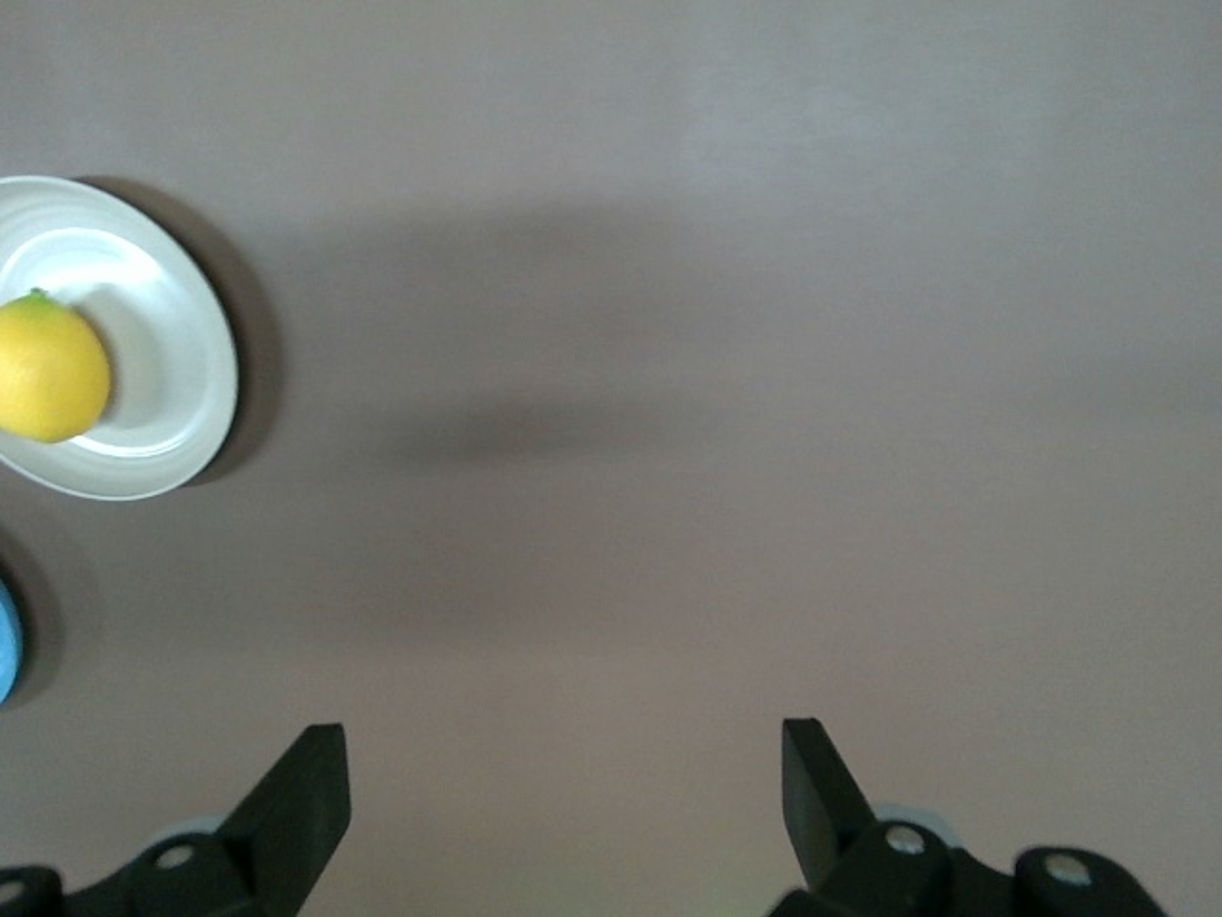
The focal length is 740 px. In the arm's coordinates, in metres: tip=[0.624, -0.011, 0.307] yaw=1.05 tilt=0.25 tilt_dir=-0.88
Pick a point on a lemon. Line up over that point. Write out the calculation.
Lemon: pixel (52, 358)
Spot straight below the gripper: (636, 387)
Error right in the image ≈ -0.333 m
Error up in the image ≈ 0.026 m
Image right, in the arm's axes = (cos(yaw), sin(yaw)) = (cos(1.05), sin(1.05)) = (0.498, 0.867)
Image up, in the arm's axes = (-sin(yaw), cos(yaw)) = (-0.867, 0.498)
Move = error right × image right + error up × image up = -0.333 × (0.498, 0.867) + 0.026 × (-0.867, 0.498) = (-0.188, -0.276) m
New position = tip + move = (0.624, -0.011) + (-0.188, -0.276) = (0.436, -0.287) m
Distance to move = √((-0.188)² + (-0.276)²) = 0.334 m
Lined up before moving (within 0.02 m)? 0.334 ≥ 0.02, so no
